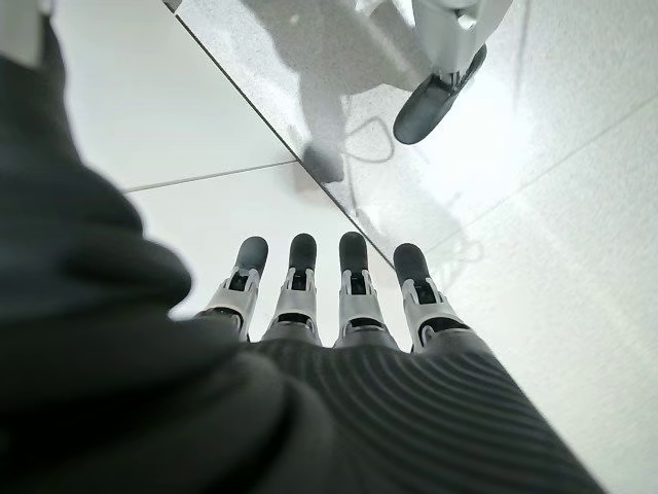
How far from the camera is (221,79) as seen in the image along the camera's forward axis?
1.701ft

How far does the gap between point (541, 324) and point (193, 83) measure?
0.663 metres

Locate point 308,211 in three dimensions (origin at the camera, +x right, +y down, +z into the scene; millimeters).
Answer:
(3, -21, 441)

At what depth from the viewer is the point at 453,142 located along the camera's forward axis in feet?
1.822

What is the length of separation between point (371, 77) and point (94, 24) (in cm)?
40.7

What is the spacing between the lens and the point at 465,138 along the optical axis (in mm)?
550

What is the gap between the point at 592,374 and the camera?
55.2 cm

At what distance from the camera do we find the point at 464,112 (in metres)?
0.542

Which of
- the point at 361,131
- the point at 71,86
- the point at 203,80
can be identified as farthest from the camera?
the point at 361,131

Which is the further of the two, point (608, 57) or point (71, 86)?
point (608, 57)

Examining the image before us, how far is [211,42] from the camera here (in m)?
0.636

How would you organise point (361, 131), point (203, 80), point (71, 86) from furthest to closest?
point (361, 131), point (203, 80), point (71, 86)

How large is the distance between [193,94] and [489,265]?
0.540 metres

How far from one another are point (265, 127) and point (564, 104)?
0.462 meters

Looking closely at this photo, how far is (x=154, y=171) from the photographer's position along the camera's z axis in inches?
9.81

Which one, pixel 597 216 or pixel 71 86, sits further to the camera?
pixel 597 216

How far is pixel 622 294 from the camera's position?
1.729ft

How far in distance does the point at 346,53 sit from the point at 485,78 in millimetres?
229

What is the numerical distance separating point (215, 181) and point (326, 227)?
0.630ft

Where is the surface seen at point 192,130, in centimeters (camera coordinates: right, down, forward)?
(-11.8, -9.9, 33.7)

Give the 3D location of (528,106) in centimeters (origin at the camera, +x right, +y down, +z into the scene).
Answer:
(34.6, -18.7, 51.6)

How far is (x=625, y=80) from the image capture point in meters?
0.478

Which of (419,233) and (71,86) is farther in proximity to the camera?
(419,233)
